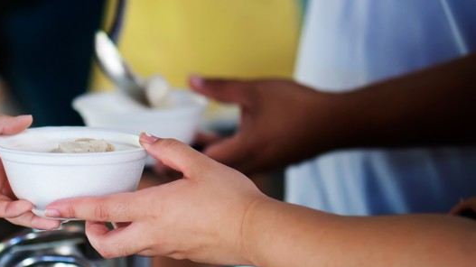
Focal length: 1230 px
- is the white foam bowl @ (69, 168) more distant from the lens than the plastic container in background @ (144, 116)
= No
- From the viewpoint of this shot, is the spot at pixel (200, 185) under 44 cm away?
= No
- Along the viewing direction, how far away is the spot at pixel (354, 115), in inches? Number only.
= 53.7
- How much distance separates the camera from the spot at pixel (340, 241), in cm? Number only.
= 90.6
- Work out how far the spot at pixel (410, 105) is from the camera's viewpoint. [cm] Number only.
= 134.1
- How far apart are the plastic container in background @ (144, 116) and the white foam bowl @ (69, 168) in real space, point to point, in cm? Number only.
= 29.9
